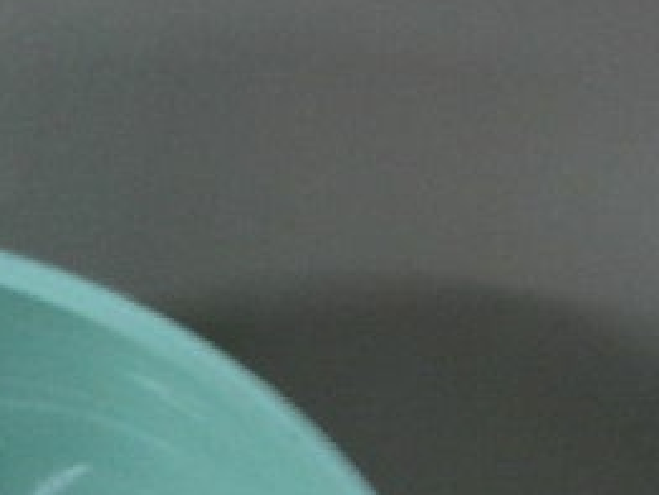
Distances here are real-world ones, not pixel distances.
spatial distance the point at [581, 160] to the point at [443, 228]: 0.024m.
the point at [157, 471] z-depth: 0.174m.
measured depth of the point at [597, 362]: 0.181m.
